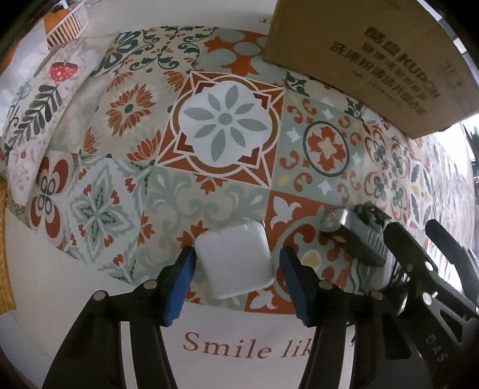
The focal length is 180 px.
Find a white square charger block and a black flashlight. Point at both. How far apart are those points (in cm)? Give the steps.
White square charger block: pixel (236, 260), depth ~ 10.5 cm
Black flashlight: pixel (353, 236), depth ~ 11.4 cm
Gap in the image plane ~ 8.6 cm
Depth gap = 11.4 - 10.5 = 0.9 cm
Total distance = sqrt(gap in the image plane**2 + depth gap**2) = sqrt(8.6**2 + 0.9**2) = 8.6 cm
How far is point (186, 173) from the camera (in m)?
0.134
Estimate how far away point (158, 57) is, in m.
0.138
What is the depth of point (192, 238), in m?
0.132
